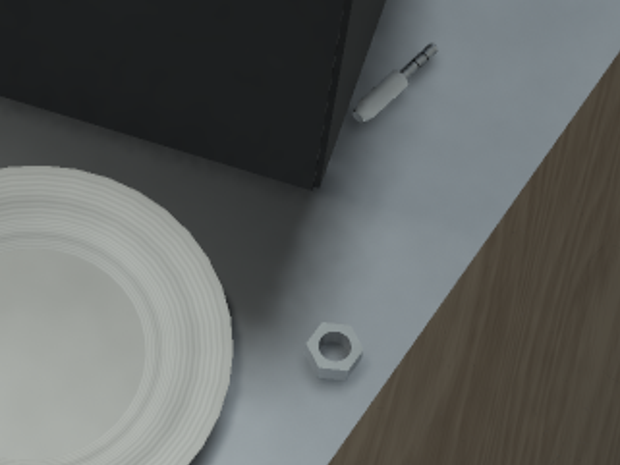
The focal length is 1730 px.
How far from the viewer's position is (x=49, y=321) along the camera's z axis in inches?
35.63

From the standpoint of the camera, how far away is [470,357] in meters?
1.78

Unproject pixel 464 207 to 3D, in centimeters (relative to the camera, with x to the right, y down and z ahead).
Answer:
(8.3, -1.4, 96.1)

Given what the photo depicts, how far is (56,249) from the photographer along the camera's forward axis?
3.033 feet

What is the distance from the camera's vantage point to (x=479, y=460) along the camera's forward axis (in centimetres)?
173.5

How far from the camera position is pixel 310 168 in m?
0.94

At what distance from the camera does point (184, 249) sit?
91.9cm

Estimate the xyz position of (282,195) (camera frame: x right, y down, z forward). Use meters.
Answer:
(-0.015, -0.020, 0.956)

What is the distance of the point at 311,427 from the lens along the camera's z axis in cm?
89.5

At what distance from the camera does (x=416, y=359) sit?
70.04 inches

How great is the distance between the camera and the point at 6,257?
36.22 inches
